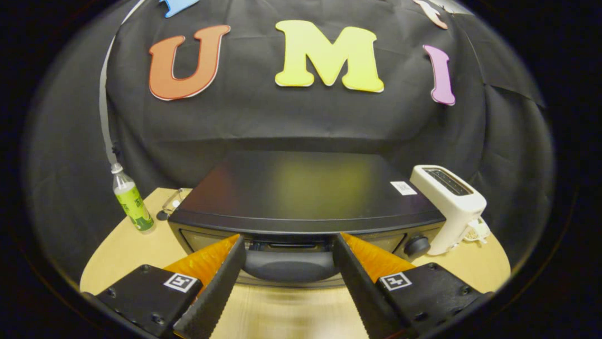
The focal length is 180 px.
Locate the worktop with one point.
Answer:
(285, 321)

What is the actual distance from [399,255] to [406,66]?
2.170 feet

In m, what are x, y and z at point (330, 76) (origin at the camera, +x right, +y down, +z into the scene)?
(0.091, -0.316, 0.478)

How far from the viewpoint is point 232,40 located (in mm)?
408

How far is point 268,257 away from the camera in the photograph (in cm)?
13.7

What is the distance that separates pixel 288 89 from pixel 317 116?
121 millimetres

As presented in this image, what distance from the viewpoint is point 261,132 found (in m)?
0.502

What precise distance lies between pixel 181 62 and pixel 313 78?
44.1cm

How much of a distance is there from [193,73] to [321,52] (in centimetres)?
40.7

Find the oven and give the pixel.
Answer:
(307,201)

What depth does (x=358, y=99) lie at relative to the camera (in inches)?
19.60

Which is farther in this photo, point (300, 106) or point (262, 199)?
point (300, 106)

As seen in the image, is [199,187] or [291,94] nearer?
[199,187]

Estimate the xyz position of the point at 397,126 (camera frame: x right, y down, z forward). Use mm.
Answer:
(316, -160, 527)

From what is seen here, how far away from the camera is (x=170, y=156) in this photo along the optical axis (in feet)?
1.646

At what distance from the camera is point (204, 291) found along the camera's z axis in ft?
0.198

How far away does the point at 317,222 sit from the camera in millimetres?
166

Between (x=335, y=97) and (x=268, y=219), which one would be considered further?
(x=335, y=97)

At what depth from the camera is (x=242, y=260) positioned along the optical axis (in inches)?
4.93
